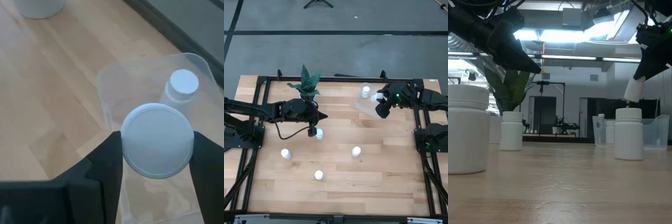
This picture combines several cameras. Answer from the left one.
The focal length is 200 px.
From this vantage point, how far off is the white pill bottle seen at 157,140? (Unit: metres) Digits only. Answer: 0.096
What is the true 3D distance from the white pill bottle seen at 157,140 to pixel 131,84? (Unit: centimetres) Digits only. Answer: 23.6
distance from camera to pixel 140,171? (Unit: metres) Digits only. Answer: 0.098
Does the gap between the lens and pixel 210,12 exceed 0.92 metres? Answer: Yes
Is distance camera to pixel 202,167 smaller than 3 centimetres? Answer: No
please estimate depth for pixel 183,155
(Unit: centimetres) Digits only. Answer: 9.4
